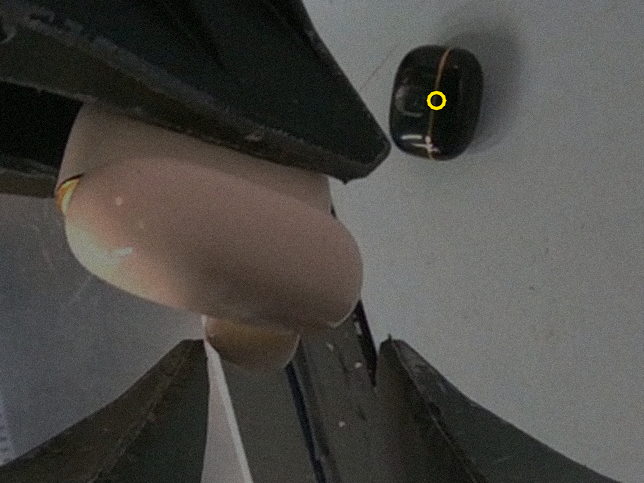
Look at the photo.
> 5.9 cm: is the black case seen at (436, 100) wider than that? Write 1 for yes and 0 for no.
0
